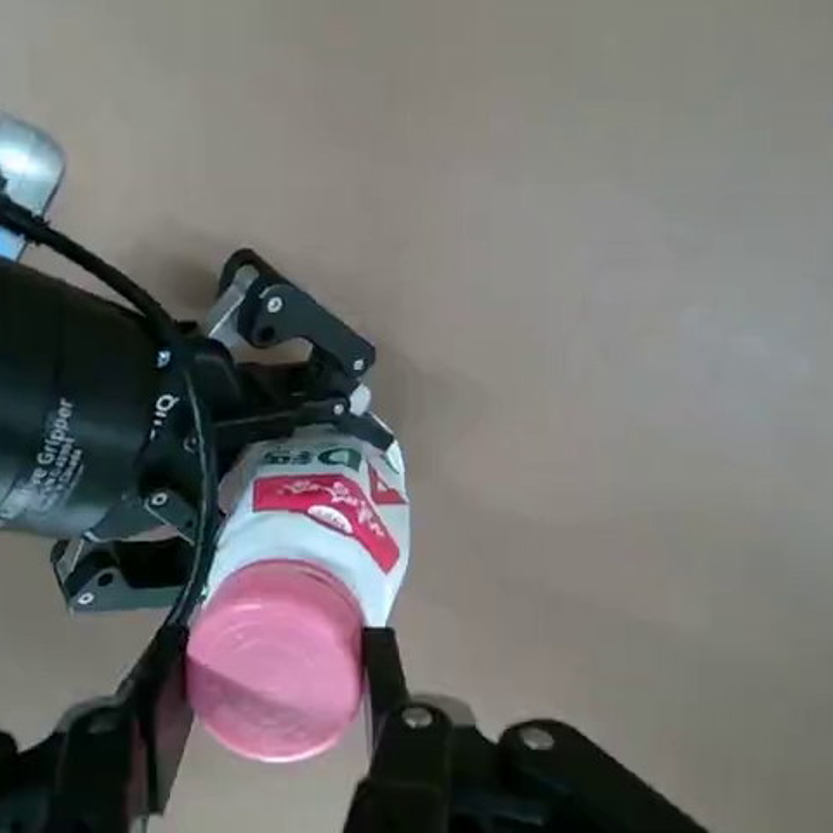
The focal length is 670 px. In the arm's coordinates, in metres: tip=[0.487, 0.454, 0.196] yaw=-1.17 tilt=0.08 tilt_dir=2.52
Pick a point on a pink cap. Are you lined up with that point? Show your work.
Pink cap: at (271, 682)
Where the gripper would land: (281, 654)
Error right in the picture ≈ 0.000 m
Error up in the picture ≈ 0.003 m
Picture right, in the arm's axes = (cos(yaw), sin(yaw)) = (cos(-1.17), sin(-1.17)) = (0.390, -0.921)
Picture up, in the arm's axes = (-sin(yaw), cos(yaw)) = (0.921, 0.390)
Move = error right · picture right + error up · picture up = 0.000 · (0.390, -0.921) + 0.003 · (0.921, 0.390) = (0.003, 0.001) m
Goal = tip + move = (0.487, 0.454) + (0.003, 0.001) = (0.490, 0.455) m
Length of the move = √(0.003² + 0.001²) = 0.003 m
Lined up (within 0.02 m)? 0.003 < 0.02, so yes
